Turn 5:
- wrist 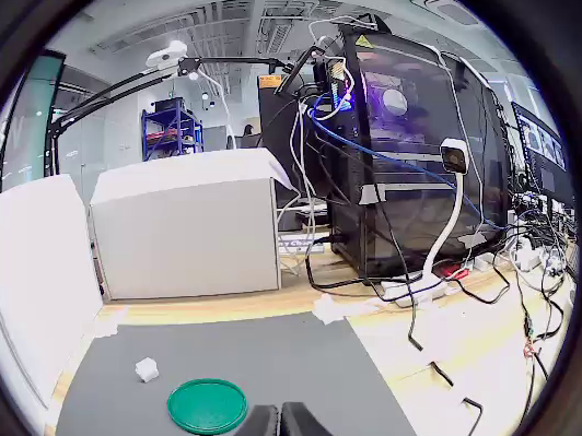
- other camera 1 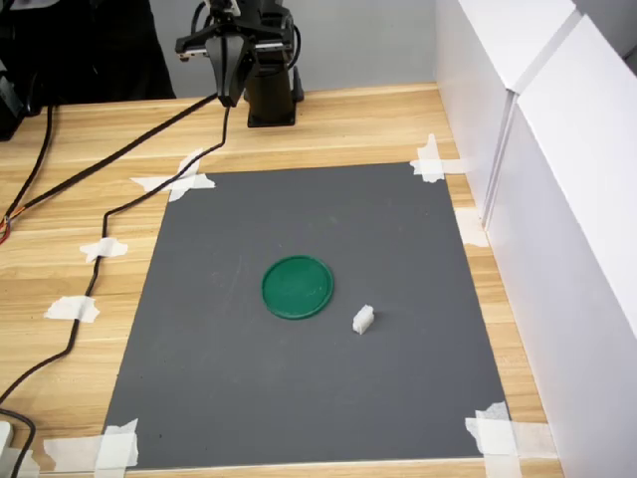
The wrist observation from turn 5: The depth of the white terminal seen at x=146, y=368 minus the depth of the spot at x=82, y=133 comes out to -291.7cm.
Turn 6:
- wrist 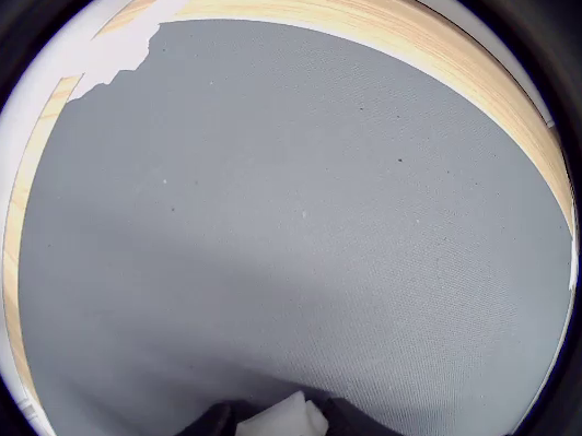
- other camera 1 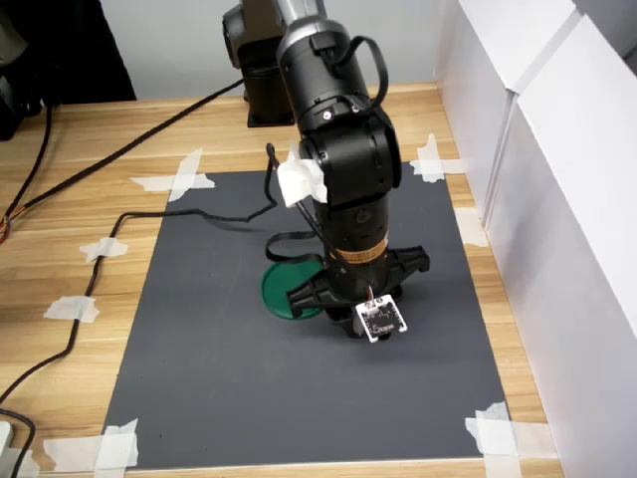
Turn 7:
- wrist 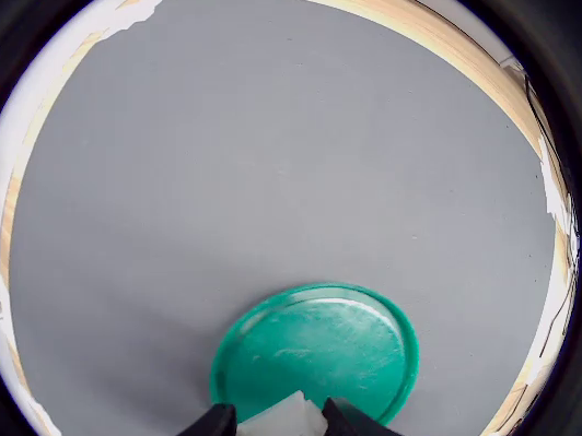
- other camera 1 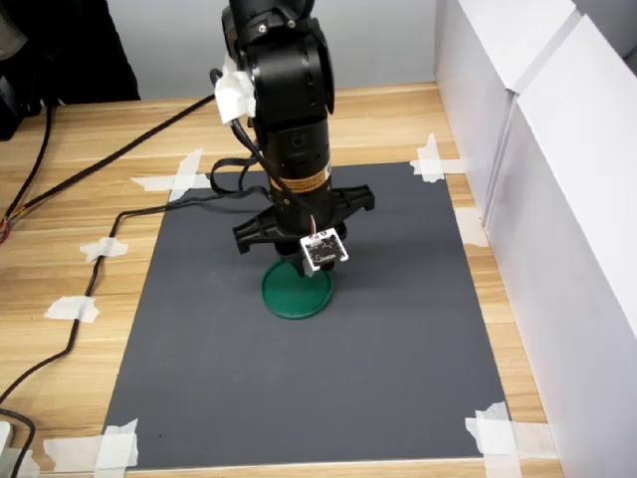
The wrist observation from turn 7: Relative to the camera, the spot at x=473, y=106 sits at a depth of 12.5cm.
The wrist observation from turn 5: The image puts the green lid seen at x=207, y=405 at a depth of 24.5cm.
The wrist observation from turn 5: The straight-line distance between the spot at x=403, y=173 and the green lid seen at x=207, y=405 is 45.1cm.
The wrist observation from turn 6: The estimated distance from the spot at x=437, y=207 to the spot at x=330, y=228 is 3.5cm.
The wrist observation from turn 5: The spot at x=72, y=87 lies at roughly 253.3cm from the camera.
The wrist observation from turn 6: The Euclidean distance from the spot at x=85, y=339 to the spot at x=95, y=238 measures 3.8cm.
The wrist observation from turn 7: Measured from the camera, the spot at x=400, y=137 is 11.9cm away.
